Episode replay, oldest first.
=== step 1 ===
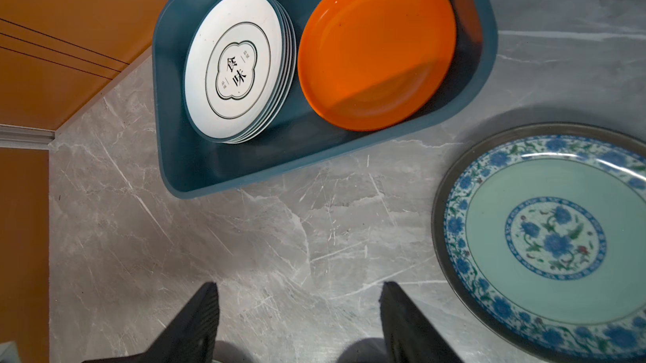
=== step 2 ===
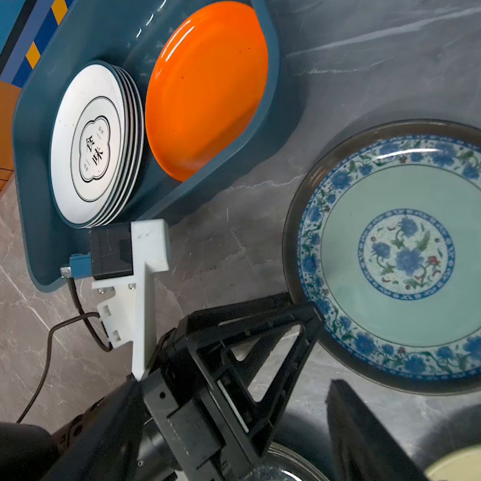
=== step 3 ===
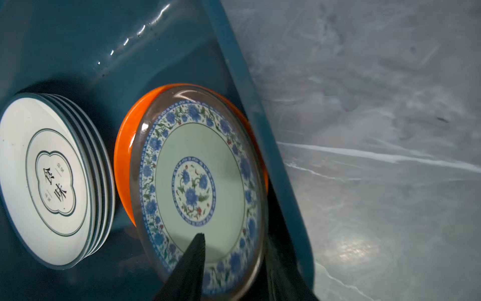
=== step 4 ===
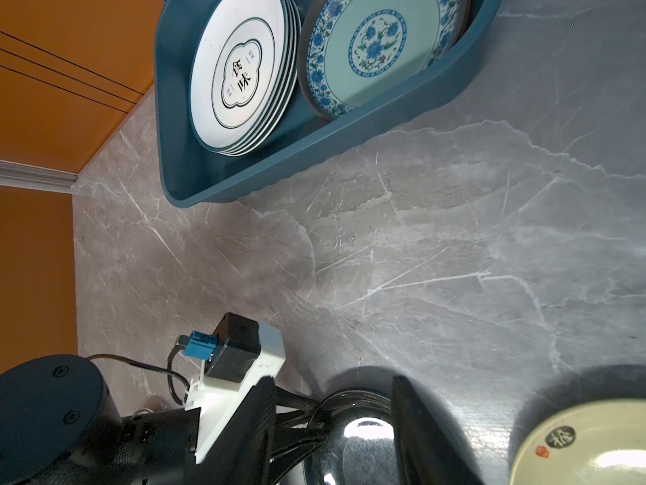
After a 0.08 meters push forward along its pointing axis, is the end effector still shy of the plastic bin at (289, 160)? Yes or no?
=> Yes.
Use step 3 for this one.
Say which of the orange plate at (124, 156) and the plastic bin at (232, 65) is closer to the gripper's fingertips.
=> plastic bin
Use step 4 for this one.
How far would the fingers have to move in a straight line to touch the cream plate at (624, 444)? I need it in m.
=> 0.187
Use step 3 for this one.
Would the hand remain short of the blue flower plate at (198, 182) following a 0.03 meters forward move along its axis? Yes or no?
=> Yes.
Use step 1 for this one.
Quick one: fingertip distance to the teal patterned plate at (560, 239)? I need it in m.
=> 0.216
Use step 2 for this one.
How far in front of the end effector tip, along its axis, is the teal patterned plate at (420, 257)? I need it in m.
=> 0.100
